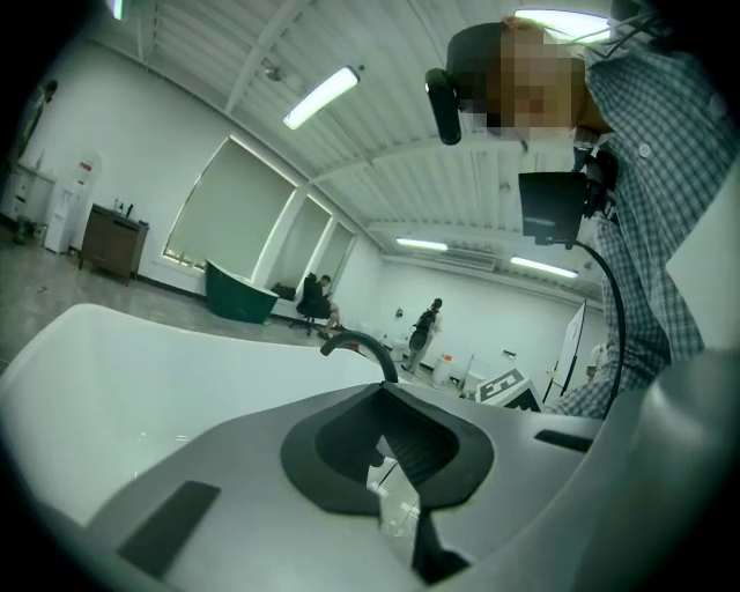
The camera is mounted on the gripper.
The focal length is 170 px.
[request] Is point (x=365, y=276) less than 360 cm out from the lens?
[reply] no
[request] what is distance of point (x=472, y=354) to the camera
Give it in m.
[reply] 3.657 m
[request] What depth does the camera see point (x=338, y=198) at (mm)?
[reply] 3465 mm
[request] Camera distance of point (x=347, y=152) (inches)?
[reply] 89.9 in
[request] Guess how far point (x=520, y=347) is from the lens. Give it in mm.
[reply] 3126 mm
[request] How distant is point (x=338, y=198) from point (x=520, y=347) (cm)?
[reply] 521.5 cm
